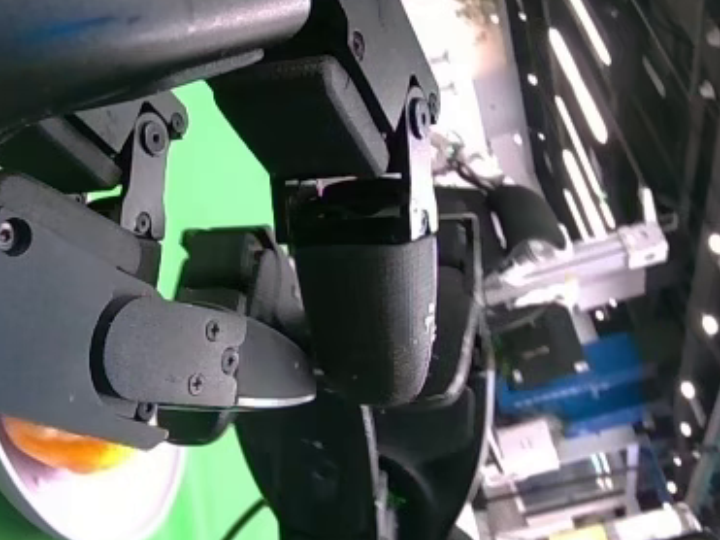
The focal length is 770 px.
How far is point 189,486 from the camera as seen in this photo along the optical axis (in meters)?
0.509

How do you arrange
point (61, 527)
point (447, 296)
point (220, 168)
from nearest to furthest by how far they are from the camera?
point (447, 296) → point (61, 527) → point (220, 168)

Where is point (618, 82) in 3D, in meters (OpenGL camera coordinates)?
(1.722, 1.253, -5.125)

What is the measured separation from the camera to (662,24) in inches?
185.65

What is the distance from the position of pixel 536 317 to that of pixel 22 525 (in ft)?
8.406

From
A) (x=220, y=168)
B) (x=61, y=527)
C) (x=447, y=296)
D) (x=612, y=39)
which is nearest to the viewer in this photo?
(x=447, y=296)

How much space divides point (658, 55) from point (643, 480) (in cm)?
278.6

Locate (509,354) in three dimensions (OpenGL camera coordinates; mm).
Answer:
(594, -335, -3104)

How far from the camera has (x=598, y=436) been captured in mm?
5227

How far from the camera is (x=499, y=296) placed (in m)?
2.602

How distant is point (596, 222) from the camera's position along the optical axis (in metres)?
5.264

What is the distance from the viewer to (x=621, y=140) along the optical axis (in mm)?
5173

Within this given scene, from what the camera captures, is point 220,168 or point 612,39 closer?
point 220,168

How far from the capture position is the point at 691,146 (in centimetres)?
466.2

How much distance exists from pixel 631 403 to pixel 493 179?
3.424m

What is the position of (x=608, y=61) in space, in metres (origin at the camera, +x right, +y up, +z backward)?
(1.655, 1.393, -5.107)

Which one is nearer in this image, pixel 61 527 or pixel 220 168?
pixel 61 527

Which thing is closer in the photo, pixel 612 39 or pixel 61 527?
pixel 61 527

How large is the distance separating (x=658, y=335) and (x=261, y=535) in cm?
510.3

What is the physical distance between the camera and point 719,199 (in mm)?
4420

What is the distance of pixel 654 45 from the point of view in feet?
16.060

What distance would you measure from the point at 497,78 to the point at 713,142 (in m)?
1.402
